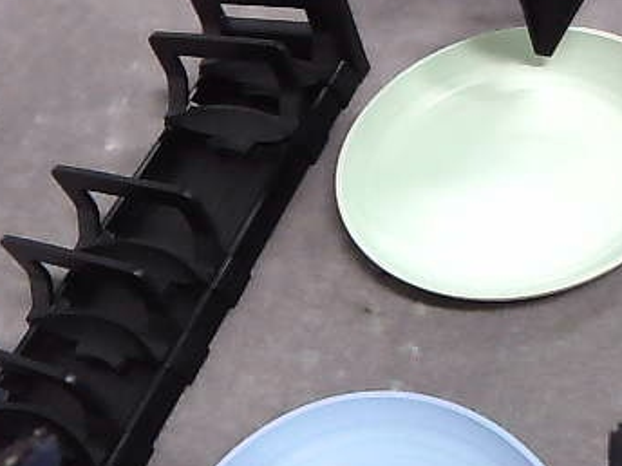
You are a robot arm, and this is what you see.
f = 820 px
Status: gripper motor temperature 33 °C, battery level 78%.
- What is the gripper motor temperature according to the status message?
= The gripper motor temperature is 33 °C.
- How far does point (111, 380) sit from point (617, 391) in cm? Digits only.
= 26.9
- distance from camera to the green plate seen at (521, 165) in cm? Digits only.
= 47.5
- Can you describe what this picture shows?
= A black rack with several upright dividers lies on a greyish surface beside a pale green plate, with part of a light blue plate at the bottom edge and dark gripper parts at the edges of the view.
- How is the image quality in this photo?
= The photo is a little soft, with a bright glare on the pale green plate.
